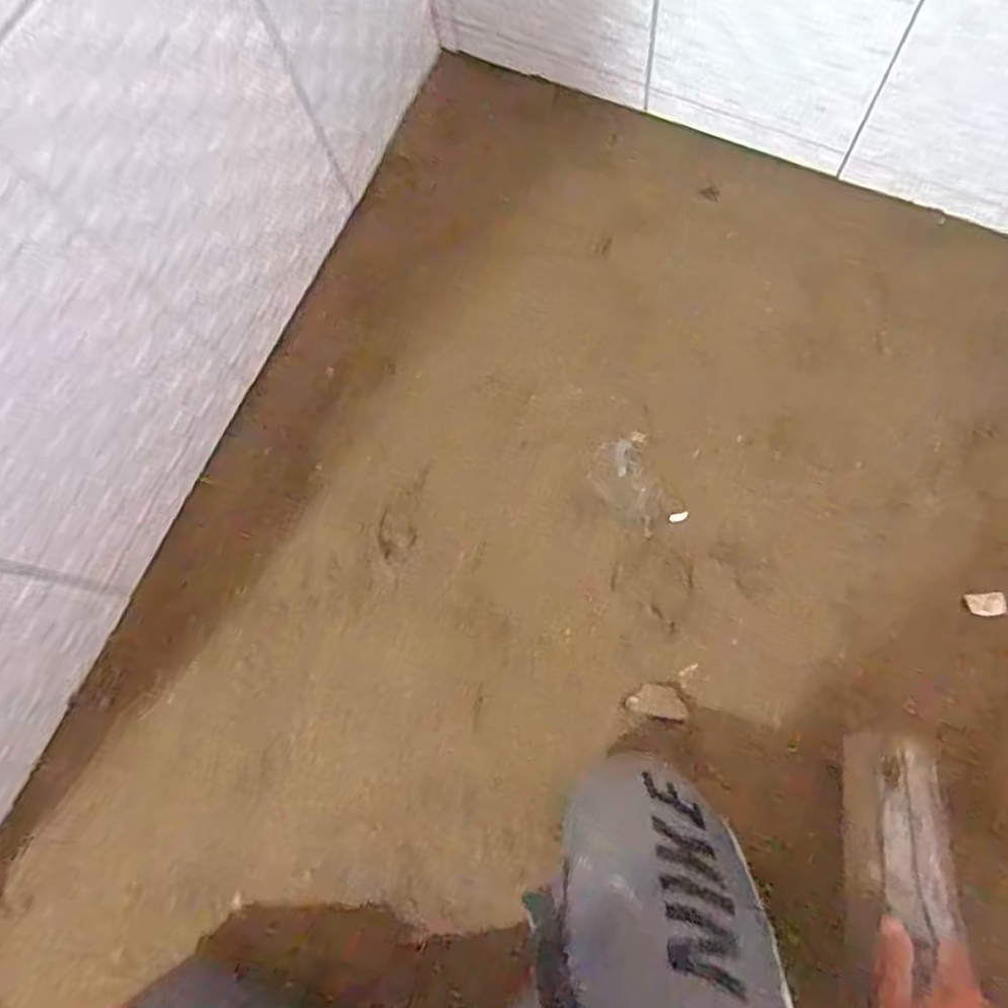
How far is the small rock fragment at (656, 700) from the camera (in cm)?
76.1
